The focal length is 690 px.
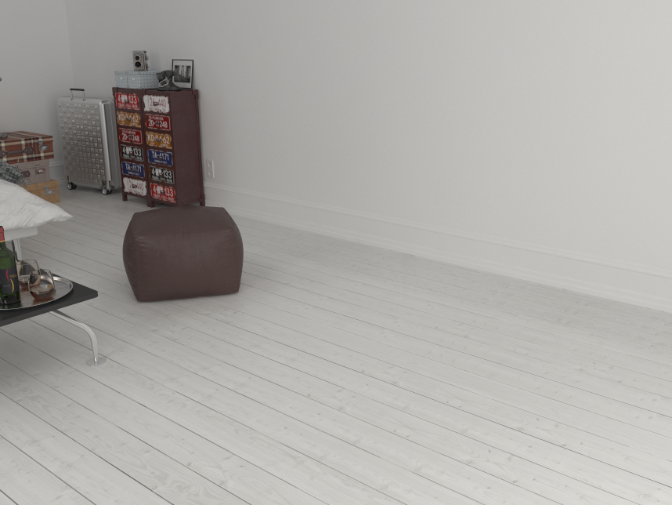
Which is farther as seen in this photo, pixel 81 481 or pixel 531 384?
pixel 531 384

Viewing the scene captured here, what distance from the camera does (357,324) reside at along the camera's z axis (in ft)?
10.9

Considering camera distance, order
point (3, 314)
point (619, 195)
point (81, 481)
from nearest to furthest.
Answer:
1. point (81, 481)
2. point (3, 314)
3. point (619, 195)

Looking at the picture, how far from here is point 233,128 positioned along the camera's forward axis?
5.22m

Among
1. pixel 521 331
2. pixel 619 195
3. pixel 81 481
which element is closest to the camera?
pixel 81 481

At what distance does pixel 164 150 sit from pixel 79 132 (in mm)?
1171

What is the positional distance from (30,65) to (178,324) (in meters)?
3.96

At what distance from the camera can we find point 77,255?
173 inches

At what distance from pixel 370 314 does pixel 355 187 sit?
136cm

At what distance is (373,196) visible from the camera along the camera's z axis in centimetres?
450

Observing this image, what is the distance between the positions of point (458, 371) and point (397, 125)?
6.24 feet

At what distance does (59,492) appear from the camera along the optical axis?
2.10 m

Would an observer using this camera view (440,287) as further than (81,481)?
Yes

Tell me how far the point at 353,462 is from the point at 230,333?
3.81ft

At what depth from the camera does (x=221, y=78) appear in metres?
5.18

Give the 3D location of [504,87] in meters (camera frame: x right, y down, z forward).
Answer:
(0.92, -0.89, 3.75)

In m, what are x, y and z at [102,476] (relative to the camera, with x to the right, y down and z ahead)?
(-0.73, 0.70, 2.18)

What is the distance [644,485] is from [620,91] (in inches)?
78.9

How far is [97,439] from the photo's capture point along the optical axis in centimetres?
238

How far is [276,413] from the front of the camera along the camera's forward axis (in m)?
2.53

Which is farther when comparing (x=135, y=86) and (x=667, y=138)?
(x=135, y=86)

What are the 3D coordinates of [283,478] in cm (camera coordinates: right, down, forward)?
(-16, 70, 216)

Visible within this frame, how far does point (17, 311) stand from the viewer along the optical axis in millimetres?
2652
